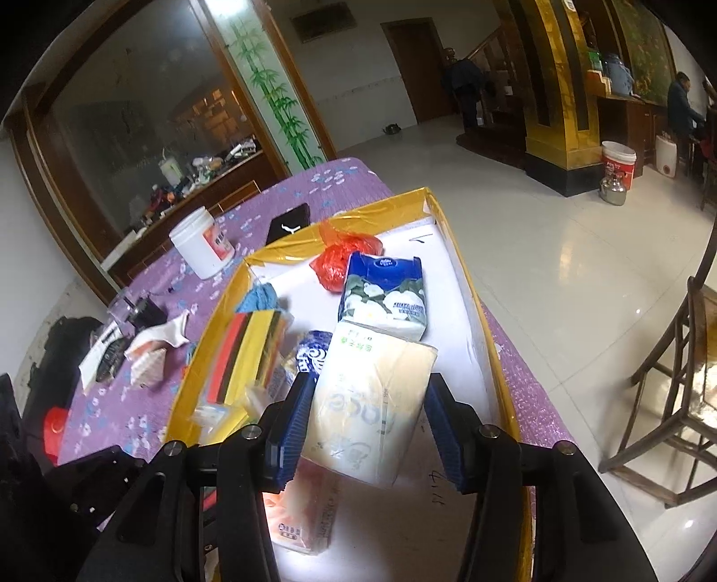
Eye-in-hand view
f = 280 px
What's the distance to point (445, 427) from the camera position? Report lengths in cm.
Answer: Approximately 8.4 cm.
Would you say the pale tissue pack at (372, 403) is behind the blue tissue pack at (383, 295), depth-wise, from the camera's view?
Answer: no
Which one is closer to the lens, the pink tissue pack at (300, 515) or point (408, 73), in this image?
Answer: The pink tissue pack at (300, 515) is nearer the lens.
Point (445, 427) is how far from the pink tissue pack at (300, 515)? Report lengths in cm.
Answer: It comes to 8.9 cm.
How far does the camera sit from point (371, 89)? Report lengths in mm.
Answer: Approximately 3378 mm.
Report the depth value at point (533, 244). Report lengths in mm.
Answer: 1259 mm, roughly.
